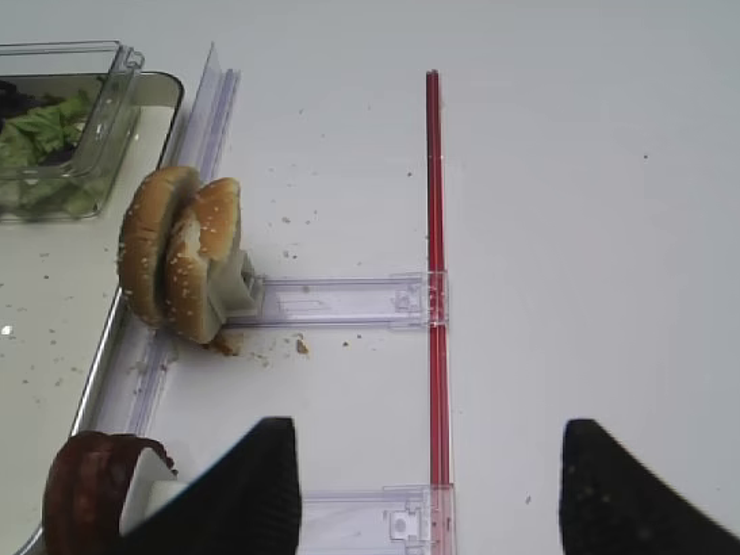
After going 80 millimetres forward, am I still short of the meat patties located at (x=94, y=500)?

yes

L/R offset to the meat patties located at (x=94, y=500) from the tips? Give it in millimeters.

138 millimetres left, approximately.

